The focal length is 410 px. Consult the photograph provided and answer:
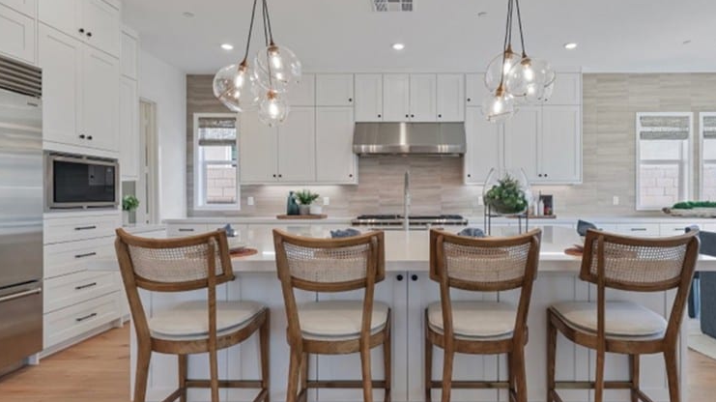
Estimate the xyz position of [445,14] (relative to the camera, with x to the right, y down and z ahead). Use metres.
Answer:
(0.79, -1.63, 3.54)

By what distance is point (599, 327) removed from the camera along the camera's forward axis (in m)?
1.52

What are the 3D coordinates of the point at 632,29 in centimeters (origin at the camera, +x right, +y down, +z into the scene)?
(265, -166, 365)

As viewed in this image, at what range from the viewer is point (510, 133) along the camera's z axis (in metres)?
4.95

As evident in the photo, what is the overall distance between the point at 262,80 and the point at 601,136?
14.8 feet

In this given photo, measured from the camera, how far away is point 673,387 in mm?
1457

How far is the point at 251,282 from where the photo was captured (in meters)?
2.17

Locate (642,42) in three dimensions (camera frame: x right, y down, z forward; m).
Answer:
(2.97, -1.66, 3.94)

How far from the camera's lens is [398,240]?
2.50 meters

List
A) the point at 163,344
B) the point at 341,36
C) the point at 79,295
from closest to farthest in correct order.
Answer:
the point at 163,344 → the point at 79,295 → the point at 341,36

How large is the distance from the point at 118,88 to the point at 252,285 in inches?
103

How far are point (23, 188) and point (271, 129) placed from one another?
9.15 feet

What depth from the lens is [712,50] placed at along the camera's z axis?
405 centimetres

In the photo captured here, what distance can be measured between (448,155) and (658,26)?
254 cm

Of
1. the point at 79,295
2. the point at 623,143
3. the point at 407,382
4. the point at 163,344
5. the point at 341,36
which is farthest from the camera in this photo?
the point at 623,143

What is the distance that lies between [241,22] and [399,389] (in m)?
3.46

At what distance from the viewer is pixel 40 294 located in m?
3.04

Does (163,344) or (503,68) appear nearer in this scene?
(163,344)

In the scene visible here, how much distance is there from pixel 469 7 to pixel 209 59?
3139mm

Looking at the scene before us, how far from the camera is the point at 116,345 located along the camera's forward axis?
341 centimetres

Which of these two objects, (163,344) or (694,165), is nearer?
(163,344)

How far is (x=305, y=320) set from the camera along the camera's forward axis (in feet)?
5.69

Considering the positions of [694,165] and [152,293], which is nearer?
[152,293]
